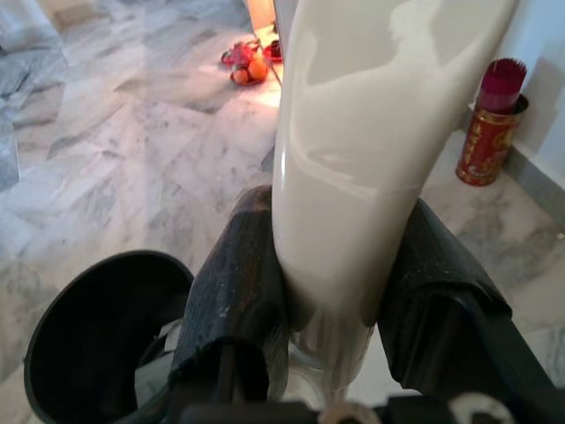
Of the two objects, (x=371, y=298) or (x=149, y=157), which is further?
(x=149, y=157)

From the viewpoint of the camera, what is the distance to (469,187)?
95.2 centimetres

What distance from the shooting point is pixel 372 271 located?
0.204 ft

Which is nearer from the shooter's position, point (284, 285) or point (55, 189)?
point (284, 285)

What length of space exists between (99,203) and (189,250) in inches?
15.65

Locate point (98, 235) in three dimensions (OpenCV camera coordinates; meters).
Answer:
(-0.551, 0.080, 1.048)

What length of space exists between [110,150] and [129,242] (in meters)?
0.466

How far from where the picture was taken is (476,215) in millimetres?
901

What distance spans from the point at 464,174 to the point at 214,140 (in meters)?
0.794

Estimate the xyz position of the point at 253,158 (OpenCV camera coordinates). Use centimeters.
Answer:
(-9.8, -16.1, 115.0)

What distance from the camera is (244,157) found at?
1.160m

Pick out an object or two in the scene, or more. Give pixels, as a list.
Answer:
- dustpan handle (371,132)

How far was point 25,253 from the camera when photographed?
1.050m

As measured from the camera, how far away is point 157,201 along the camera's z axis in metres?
1.096

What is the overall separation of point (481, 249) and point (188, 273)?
683 mm

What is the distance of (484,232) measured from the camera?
0.870m

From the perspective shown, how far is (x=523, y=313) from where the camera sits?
29.95 inches

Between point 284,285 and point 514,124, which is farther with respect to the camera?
point 514,124
